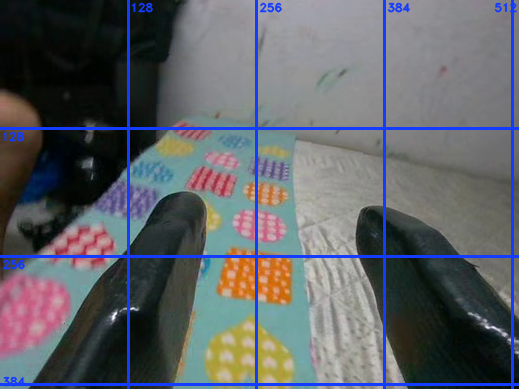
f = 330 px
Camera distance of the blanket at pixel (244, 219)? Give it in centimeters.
79.1cm.
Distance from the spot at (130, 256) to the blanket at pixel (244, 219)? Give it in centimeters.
72.6cm.
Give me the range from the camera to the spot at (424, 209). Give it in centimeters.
103.1cm.
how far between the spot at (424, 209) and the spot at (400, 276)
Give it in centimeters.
106.7cm.
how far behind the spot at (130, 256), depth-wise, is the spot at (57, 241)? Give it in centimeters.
53.2cm.
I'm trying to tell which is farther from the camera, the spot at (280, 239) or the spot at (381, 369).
The spot at (280, 239).
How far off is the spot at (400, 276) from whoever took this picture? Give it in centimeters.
7.5cm.
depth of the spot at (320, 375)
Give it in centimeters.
46.7cm.
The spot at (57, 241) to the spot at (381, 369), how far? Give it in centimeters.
59.0cm.
